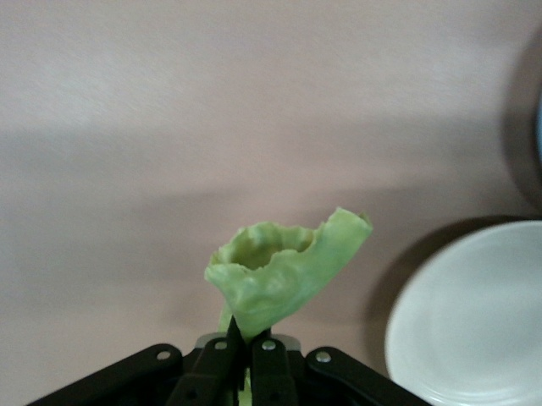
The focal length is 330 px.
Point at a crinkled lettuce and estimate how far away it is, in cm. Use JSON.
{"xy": [272, 268], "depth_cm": 12.4}
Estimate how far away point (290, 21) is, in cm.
21.8
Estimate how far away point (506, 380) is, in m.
0.288
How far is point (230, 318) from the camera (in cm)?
13.4
